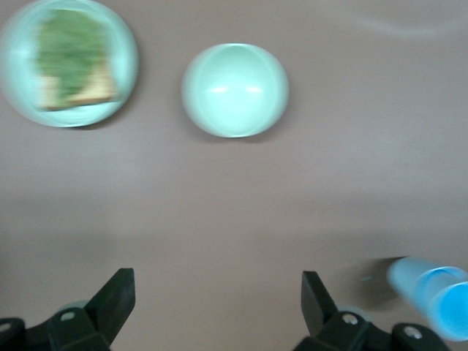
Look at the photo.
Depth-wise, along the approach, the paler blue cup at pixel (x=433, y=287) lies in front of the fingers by 19.3cm.
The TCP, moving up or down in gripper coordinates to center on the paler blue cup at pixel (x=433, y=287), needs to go 9.6cm down.
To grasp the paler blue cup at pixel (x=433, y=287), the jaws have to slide right.
